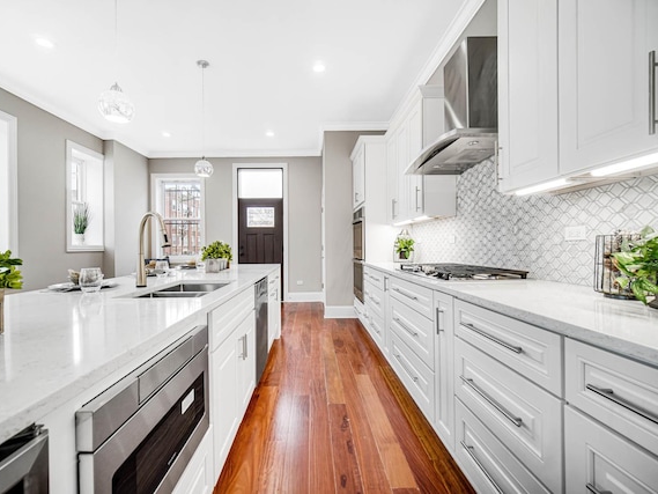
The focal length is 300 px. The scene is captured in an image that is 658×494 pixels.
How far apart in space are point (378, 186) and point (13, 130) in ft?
14.8

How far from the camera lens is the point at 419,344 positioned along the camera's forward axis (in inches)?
76.0

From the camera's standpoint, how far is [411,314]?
2.09m

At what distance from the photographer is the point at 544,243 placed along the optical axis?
1.79 metres

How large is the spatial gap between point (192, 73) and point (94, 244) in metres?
3.46

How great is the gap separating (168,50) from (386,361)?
374cm

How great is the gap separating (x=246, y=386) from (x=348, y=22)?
301 cm

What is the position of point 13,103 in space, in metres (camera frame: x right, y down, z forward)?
(-3.78, -1.71, 3.37)

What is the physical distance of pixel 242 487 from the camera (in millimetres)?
1362

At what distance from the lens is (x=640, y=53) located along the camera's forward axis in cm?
94

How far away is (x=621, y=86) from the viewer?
996 mm

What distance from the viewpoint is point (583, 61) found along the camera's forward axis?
1.13m

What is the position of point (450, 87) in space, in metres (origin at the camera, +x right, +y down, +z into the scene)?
(0.86, -1.14, 2.16)

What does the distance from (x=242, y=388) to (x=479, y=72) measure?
2.45 meters

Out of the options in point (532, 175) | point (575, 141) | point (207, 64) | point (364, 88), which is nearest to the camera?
point (575, 141)

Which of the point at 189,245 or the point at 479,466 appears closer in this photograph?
the point at 479,466

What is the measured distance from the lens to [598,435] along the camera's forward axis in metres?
0.77

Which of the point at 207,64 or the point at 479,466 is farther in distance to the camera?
the point at 207,64

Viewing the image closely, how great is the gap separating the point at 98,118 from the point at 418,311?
5.37 m

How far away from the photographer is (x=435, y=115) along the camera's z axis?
104 inches

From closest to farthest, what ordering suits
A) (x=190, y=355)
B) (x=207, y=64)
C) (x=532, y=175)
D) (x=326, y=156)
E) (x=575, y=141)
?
(x=190, y=355), (x=575, y=141), (x=532, y=175), (x=207, y=64), (x=326, y=156)

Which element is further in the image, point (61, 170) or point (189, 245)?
point (189, 245)

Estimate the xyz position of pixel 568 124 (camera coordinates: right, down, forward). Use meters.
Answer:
(0.93, -0.48, 1.20)
